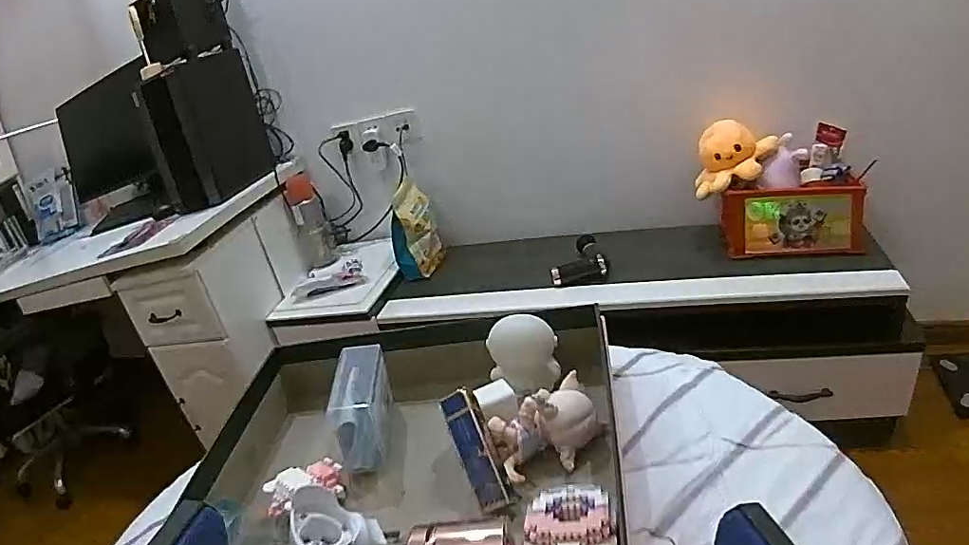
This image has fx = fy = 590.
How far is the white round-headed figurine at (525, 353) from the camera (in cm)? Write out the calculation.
True size: about 4.3 cm
Edge pixels: (491, 357), (553, 350)
Size in the image = sqrt((553 - 491)^2 + (357 - 350)^2) = 62 px
Depth = focal length * true size / size in the image = 590 * 4.3 / 62 = 40.9 cm
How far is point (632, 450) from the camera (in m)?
0.364
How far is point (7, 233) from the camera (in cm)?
190.1
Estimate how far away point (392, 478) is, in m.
0.392
